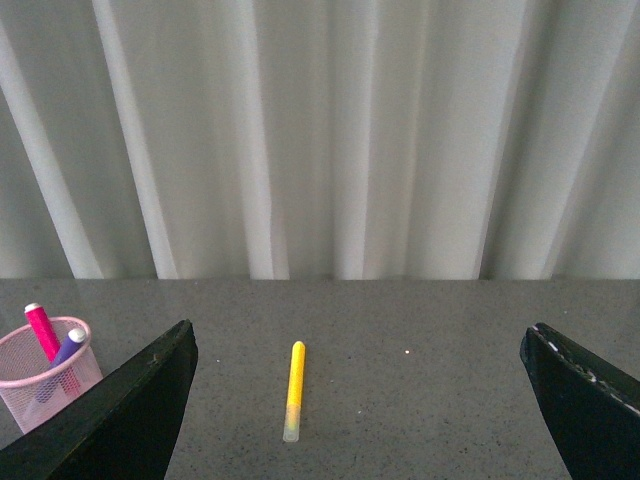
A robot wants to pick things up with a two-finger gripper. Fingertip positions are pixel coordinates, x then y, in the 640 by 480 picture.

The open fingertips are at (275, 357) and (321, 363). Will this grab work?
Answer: Yes

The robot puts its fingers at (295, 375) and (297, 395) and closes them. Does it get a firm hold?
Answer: No

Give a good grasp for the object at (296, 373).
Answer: [[281, 378], [312, 379]]

